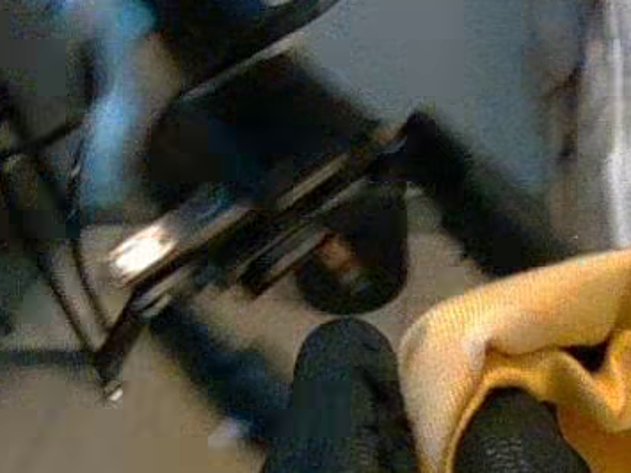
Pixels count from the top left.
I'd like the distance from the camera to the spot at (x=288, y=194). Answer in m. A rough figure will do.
approximately 0.16 metres
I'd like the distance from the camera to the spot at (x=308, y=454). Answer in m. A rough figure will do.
approximately 0.07 metres
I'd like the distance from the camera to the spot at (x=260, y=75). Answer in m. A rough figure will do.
approximately 0.17 metres
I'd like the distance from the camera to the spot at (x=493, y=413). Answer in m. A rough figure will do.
approximately 0.07 metres
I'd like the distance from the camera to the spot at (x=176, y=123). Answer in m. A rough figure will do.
approximately 0.16 metres
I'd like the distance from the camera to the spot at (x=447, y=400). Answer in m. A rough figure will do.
approximately 0.07 metres
